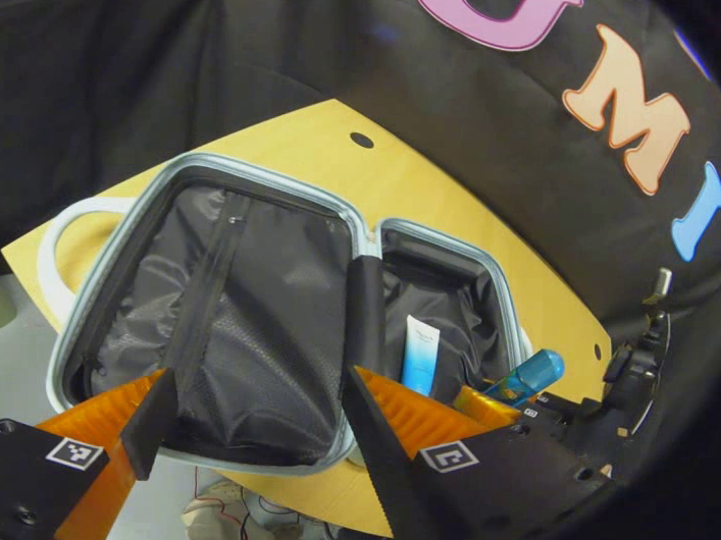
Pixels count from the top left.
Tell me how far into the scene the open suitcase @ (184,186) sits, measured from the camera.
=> 0.274 m
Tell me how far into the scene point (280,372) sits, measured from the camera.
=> 0.224 m
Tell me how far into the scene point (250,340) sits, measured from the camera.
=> 0.225 m
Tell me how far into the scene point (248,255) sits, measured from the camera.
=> 0.276 m
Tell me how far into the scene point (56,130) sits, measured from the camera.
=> 0.404 m
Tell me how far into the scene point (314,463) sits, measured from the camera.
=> 0.197 m
